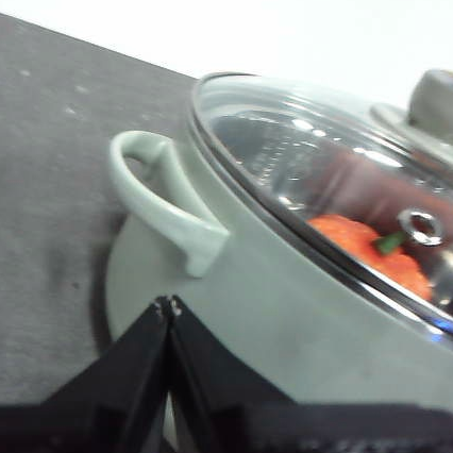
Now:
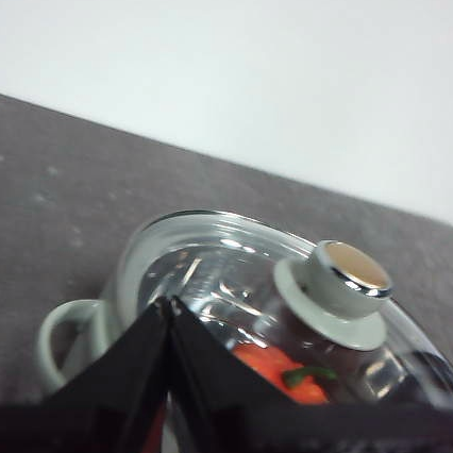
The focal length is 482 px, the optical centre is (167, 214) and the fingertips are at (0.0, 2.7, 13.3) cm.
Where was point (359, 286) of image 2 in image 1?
out of view
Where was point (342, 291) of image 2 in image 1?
out of view
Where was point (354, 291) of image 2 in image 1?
out of view
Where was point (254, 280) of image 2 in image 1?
[326, 162]
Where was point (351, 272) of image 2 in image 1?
out of view
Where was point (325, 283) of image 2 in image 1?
[445, 104]
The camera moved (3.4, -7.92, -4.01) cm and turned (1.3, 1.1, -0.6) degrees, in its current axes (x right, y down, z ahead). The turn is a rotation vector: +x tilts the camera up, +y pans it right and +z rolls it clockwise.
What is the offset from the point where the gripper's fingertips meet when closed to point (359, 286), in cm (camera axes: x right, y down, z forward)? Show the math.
In image 1: out of view, so can't triangulate
Depth ≈ 24.9 cm
Right of the camera = (x - centre x) * depth / focal length = (359 - 167) * 24.9 / 482 = 9.9 cm
Down from the camera = (y - centre y) * depth / focal length = (286 - 214) * 24.9 / 482 = 3.7 cm
From the fingertips = (right, down, depth) - fingertips = (9.9, 3.7, 24.9) - (0.0, 2.7, 13.3) = (9.9, 1.0, 11.6) cm
Is that point where the fingertips would close? no
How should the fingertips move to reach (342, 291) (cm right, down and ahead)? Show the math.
In image 1: out of view, so can't triangulate
Depth ≈ 25.1 cm
Right of the camera = (x - centre x) * depth / focal length = (342 - 167) * 25.1 / 482 = 9.1 cm
Down from the camera = (y - centre y) * depth / focal length = (291 - 214) * 25.1 / 482 = 4.0 cm
From the fingertips = (right, down, depth) - fingertips = (9.1, 4.0, 25.1) - (0.0, 2.7, 13.3) = (9.1, 1.3, 11.8) cm
Is that point where the fingertips would close? no
